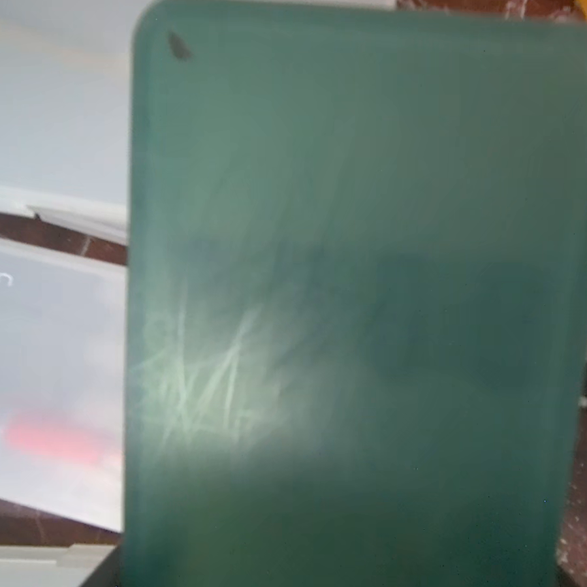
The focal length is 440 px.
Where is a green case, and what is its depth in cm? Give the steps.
Location: (371, 169)
Endpoints: (128, 342), (583, 356)
Span in the image = sqrt((583 - 128)**2 + (356 - 342)**2) = 455 px
Physical span ~ 6.7 cm
Distance = focal length * physical span / span in the image = 440 * 6.7 / 455 = 6.5 cm
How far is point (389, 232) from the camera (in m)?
0.063
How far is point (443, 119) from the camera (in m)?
0.061
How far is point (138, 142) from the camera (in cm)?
6.3
